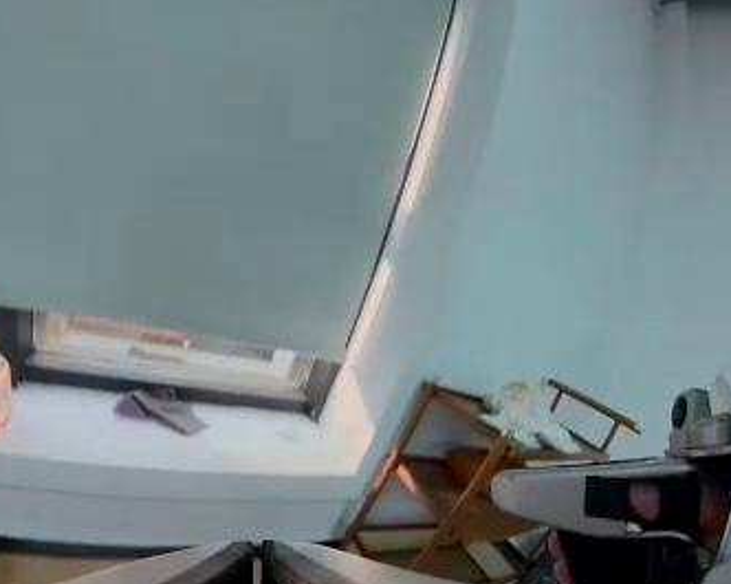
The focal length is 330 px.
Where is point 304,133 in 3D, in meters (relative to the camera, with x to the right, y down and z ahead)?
(-0.144, -0.437, 0.906)

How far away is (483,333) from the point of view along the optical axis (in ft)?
3.645

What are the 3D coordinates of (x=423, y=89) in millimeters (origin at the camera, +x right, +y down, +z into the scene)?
(208, -642, 1072)

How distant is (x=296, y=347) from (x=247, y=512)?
0.533 metres

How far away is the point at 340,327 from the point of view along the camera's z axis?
1086 millimetres

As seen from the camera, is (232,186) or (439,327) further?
(439,327)

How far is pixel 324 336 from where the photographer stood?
1.067 metres

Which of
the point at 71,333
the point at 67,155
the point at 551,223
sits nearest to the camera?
the point at 67,155

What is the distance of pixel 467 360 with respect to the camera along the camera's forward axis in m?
1.094

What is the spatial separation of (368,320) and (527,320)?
1.933 ft

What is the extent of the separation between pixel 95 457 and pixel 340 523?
832 mm

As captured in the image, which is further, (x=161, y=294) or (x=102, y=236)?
(x=161, y=294)

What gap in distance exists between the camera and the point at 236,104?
0.795 meters

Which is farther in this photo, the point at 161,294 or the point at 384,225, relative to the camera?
the point at 384,225

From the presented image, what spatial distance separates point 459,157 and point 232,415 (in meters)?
1.063

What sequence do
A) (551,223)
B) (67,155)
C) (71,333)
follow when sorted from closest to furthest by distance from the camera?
1. (67,155)
2. (71,333)
3. (551,223)

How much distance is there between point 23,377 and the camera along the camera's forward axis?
626 mm

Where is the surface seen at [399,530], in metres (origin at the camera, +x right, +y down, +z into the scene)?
(0.187, 0.902, 1.117)

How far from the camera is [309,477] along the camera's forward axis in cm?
85.7

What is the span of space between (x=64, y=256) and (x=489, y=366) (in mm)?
1337

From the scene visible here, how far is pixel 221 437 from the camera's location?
0.837 m

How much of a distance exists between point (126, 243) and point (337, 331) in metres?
0.682

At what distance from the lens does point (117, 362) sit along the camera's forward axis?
87.6 centimetres
